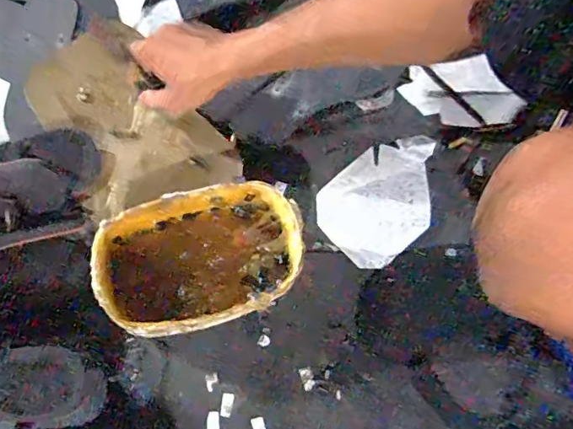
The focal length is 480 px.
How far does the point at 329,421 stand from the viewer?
501 mm

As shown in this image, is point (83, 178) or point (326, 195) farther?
point (326, 195)

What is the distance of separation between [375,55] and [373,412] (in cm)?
34.4

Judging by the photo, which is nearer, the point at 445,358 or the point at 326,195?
the point at 445,358

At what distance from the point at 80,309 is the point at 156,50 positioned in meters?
0.276

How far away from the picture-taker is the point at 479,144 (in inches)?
24.30

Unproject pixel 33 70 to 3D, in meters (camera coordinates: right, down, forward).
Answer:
(-0.309, -0.177, 0.574)

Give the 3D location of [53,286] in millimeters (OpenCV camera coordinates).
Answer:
(-246, 75, 476)

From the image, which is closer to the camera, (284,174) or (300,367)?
(300,367)

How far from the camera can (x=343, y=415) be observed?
0.506 meters

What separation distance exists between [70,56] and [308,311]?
421 millimetres

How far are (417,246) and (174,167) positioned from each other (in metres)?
0.285

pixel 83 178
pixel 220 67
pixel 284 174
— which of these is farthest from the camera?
pixel 284 174

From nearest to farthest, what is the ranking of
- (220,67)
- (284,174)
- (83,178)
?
(220,67) → (83,178) → (284,174)

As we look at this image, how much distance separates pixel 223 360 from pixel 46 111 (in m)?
0.357

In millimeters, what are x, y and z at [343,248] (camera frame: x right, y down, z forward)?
(61, 40, 560)

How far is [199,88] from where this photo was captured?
49.0 cm

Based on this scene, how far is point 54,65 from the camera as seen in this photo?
0.579m

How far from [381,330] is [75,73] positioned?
466 millimetres

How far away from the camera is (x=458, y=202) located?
1.939 ft

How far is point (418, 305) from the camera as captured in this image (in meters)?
0.546

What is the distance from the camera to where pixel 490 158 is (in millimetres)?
611

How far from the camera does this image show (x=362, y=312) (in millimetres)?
542
